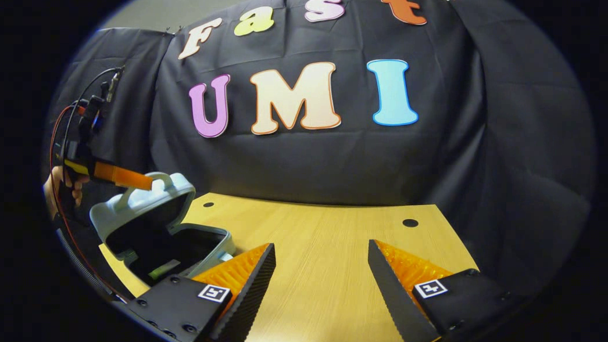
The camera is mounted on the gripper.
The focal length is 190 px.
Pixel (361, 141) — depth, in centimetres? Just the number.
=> 64.5
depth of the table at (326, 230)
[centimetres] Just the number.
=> 56.5
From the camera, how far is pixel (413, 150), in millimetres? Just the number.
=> 603
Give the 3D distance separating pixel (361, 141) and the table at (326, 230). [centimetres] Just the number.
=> 37.3
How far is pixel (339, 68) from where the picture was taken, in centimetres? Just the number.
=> 59.6
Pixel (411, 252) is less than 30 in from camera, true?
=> Yes.
